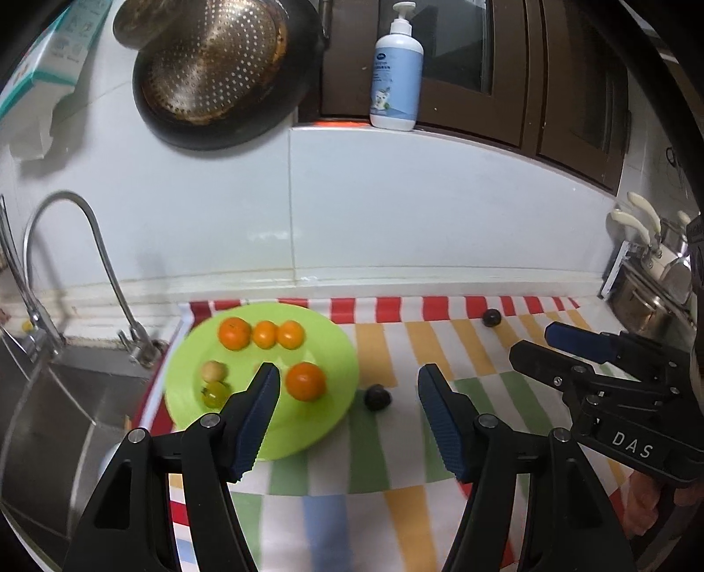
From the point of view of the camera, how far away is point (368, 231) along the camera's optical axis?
343 mm

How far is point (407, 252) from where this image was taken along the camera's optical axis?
1.208ft

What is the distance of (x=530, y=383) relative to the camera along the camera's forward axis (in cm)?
28.3

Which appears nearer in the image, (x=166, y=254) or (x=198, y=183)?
(x=198, y=183)

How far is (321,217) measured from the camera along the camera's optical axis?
324 millimetres

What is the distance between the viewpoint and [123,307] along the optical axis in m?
0.25

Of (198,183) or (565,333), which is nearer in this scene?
(565,333)

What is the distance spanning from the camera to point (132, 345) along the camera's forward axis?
265 millimetres

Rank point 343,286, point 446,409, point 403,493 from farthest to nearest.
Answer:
point 343,286
point 403,493
point 446,409

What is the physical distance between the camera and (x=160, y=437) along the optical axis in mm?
65

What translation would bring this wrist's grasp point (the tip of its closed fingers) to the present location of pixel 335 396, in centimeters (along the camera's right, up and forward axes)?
(-1.3, -6.1, 12.4)

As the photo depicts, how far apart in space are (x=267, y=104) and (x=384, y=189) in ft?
0.56

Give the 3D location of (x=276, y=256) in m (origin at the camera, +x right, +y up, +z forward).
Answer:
(-0.097, 0.056, 0.348)

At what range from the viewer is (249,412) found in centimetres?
8.0

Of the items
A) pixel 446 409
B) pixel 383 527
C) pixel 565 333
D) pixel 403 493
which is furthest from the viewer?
pixel 403 493

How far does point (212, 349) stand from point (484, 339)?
364mm

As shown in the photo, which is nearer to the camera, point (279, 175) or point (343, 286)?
point (279, 175)

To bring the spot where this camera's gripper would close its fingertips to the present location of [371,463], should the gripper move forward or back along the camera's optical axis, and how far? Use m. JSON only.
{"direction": "forward", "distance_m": 0.080}

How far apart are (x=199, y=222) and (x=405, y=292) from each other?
0.30 m

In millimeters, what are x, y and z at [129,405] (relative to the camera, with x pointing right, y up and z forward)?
(-281, -136, 239)

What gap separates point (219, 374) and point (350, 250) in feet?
0.74

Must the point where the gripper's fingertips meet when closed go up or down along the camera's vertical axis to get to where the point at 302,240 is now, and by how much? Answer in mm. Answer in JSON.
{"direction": "up", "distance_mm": 110}

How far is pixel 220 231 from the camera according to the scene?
0.31m

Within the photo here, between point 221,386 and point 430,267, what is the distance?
0.32m

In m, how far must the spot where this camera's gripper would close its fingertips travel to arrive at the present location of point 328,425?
0.12

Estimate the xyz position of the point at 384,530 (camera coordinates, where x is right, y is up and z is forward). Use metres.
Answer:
(0.029, -0.187, 0.158)

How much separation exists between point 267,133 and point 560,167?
51.8 centimetres
